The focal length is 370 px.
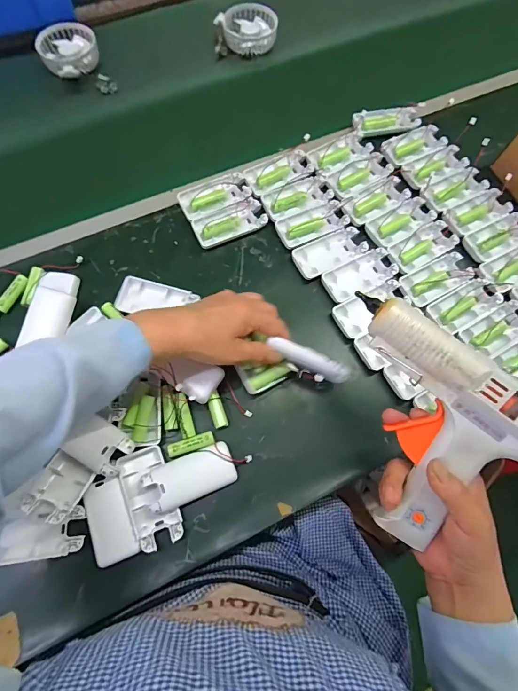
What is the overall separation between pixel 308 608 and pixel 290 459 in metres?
0.138

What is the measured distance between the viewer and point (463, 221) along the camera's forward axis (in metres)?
0.496

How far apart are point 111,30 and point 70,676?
2.790 feet

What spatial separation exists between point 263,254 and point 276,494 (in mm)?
292

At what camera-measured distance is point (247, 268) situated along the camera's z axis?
47.3 cm

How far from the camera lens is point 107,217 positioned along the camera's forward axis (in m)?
0.495

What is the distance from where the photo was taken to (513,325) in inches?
17.96

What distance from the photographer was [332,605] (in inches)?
15.13

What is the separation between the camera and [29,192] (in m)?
0.496

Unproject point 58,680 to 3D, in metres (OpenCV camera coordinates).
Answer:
(-0.118, 0.197, 0.216)

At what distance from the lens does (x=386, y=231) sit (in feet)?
1.587

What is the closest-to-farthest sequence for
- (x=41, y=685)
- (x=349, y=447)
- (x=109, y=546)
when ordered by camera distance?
1. (x=41, y=685)
2. (x=109, y=546)
3. (x=349, y=447)

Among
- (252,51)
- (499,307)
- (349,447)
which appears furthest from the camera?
(252,51)

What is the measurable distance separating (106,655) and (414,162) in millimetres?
623

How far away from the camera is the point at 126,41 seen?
0.616m

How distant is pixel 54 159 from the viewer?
0.509 m

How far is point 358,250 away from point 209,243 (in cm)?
19.4

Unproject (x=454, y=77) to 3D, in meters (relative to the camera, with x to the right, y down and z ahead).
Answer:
(0.347, -0.476, 0.653)

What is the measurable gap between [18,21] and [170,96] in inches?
10.79

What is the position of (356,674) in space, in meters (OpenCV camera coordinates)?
(0.065, 0.221, 0.246)

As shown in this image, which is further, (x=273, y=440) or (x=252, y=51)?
(x=252, y=51)

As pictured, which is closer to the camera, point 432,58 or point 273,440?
point 273,440

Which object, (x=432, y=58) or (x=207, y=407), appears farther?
(x=432, y=58)
